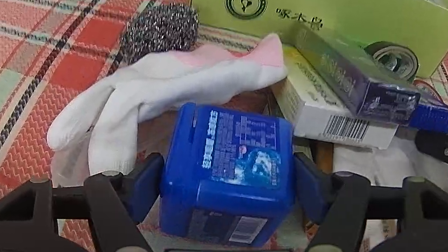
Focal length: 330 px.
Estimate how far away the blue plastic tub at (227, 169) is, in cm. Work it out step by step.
Real size ≈ 5.3 cm
Edges: (164, 167), (293, 187)
Size in the image = √((293 - 164)² + (187 - 167)²) = 131 px
Depth = focal length · real size / size in the image = 330 · 5.3 / 131 = 13.4 cm
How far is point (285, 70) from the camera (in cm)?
19.9
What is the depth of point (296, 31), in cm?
30.0
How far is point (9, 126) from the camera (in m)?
0.175
